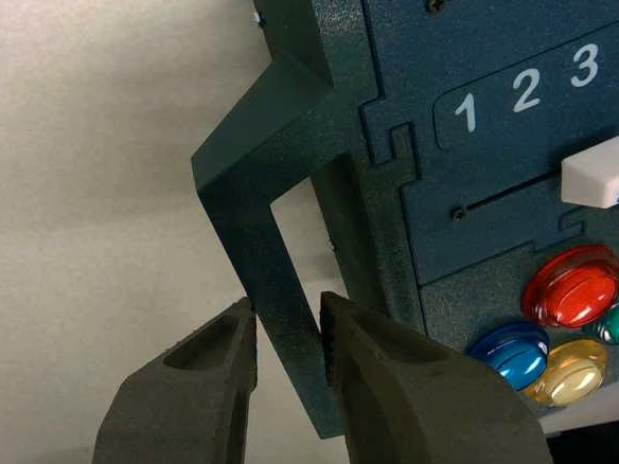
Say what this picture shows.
A gripper with two dark fingers is positioned at the angular handle of a dark panel that has a slider, printed numbers and colored buttons.
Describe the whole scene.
A dark blue-green device with an angular side handle sits over a plain, light-colored surface, with the dark fingers of a gripper around the handle's lower part. The device's face has the numbers 1, 2 and 3 printed in white above a slot with a white knob. Shiny red, blue, yellow and green round buttons are grouped at the lower right.
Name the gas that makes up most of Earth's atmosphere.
Nitrogen makes up most of Earth's atmosphere.
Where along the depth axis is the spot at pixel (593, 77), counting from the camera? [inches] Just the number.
5
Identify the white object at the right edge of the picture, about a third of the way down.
It is a white slider knob set on a narrow slot in the dark panel.
